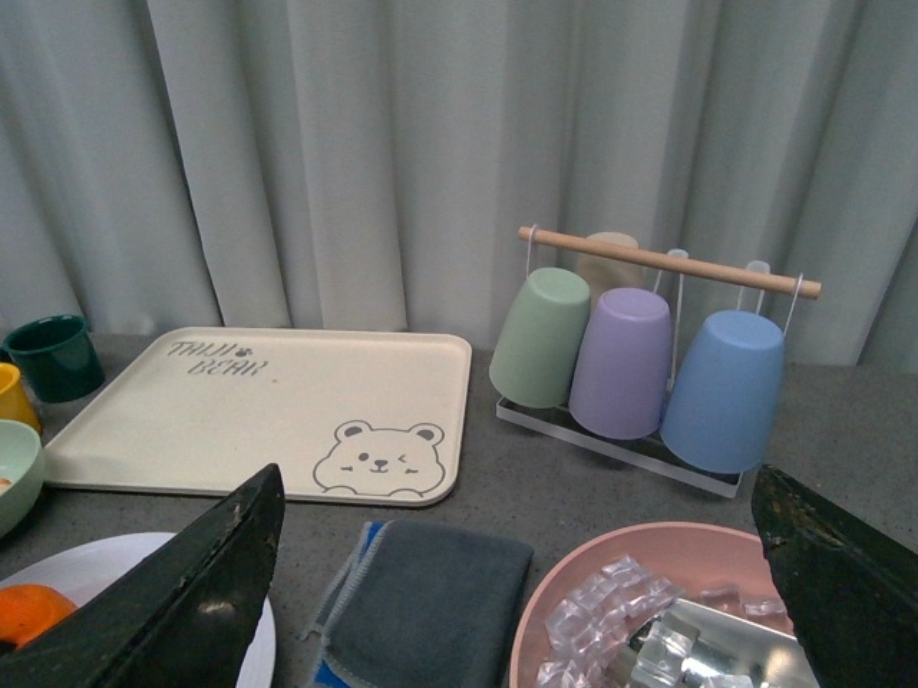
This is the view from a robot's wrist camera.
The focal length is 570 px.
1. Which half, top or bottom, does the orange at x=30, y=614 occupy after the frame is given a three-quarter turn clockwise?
bottom
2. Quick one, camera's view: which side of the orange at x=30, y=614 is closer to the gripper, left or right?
right
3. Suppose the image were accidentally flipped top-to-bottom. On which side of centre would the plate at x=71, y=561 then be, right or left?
left
